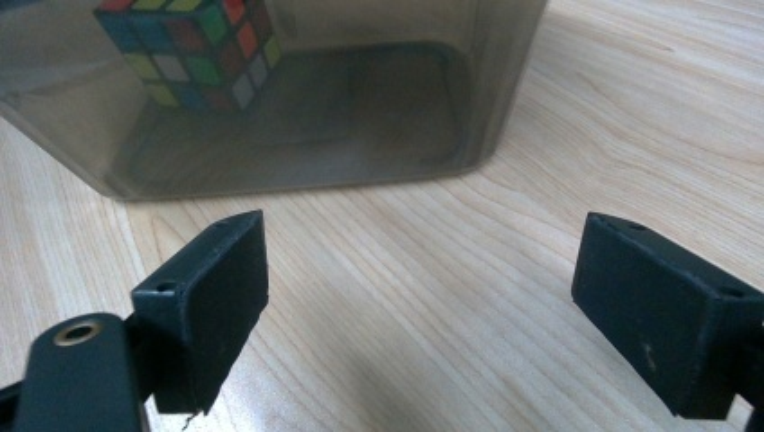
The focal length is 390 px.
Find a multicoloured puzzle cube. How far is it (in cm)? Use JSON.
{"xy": [197, 45], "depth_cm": 11.5}
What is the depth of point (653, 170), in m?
0.17
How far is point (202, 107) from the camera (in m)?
0.14
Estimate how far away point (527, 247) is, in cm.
15.5
